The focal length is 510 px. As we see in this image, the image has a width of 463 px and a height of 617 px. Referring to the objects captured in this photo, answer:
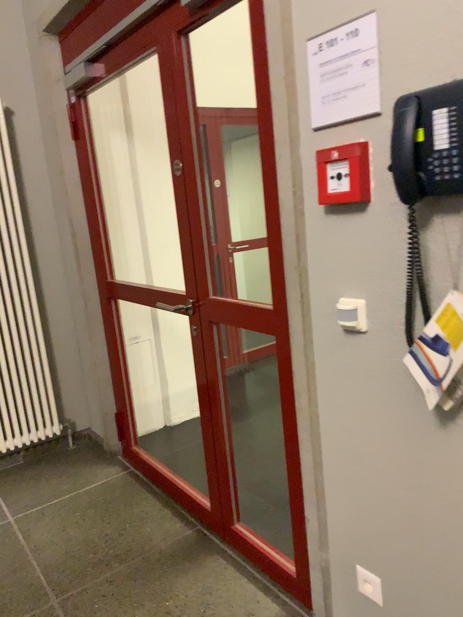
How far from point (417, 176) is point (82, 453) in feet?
9.13

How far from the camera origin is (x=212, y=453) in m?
2.19

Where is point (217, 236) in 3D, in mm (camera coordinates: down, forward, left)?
(-257, 2000, 52)

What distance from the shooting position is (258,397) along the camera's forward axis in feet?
12.4

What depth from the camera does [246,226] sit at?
4508mm

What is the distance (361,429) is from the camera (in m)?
1.36

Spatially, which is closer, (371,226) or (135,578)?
(371,226)

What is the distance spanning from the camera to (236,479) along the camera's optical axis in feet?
8.85

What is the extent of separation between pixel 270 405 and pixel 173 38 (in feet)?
8.29

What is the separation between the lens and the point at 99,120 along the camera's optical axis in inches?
117

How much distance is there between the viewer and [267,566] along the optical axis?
196 centimetres

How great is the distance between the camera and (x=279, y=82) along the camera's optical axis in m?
1.34

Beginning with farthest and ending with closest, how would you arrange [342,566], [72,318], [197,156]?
[72,318], [197,156], [342,566]

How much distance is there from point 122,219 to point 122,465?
1470mm

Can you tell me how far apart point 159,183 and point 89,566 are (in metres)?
2.15

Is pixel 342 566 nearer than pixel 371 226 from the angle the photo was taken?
No

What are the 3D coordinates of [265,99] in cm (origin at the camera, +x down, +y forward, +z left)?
(-56, 141, -10)

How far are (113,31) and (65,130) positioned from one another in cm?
87

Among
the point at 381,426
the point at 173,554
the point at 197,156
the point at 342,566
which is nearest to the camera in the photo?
the point at 381,426

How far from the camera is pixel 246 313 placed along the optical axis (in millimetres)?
1808

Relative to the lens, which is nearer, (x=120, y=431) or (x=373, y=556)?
(x=373, y=556)

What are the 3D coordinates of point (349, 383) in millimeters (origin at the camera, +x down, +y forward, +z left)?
(218, 1366, -319)

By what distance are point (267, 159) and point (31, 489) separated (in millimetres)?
2294
